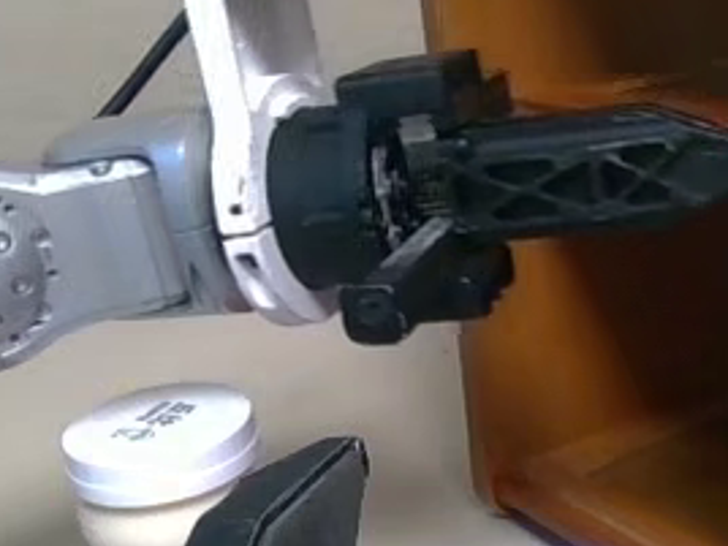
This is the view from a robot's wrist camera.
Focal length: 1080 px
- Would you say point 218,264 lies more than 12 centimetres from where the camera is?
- yes
